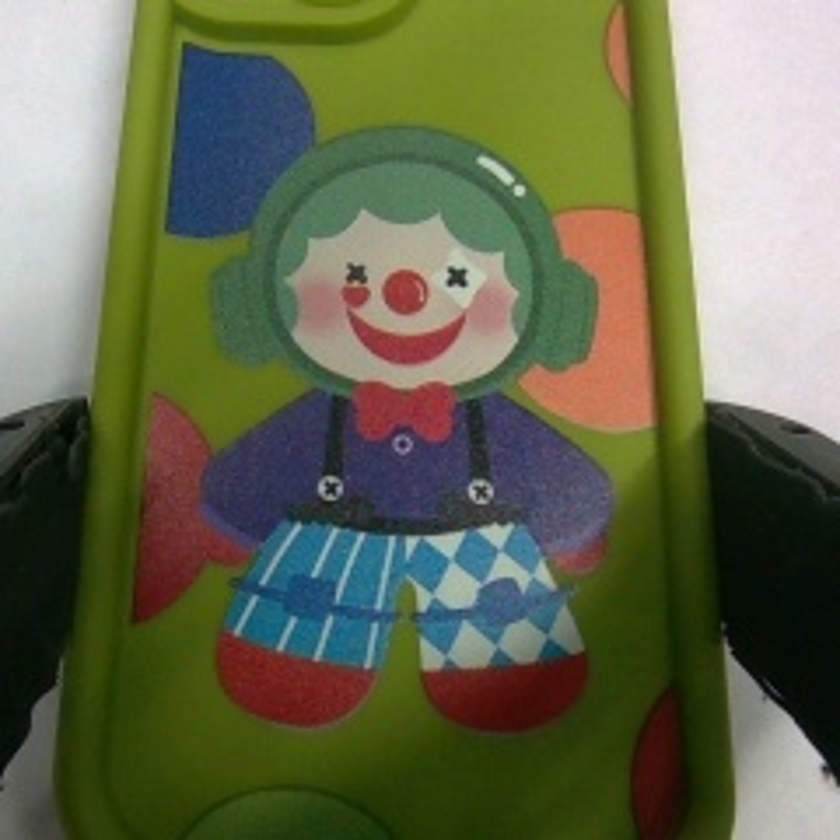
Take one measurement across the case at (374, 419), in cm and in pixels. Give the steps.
Real span ≈ 6.8 cm
Endpoints: (96, 419), (701, 419)
Apparent span = 701 - 96 = 605 px
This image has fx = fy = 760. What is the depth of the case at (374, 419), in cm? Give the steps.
Distance = focal length · real span / apparent span = 760 · 6.8 / 605 = 8.5 cm
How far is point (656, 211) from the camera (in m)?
0.091
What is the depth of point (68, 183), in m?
0.113
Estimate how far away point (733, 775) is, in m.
0.077
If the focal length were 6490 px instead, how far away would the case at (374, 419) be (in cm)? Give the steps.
Distance = focal length · real span / apparent span = 6490 · 6.8 / 605 = 72.9 cm
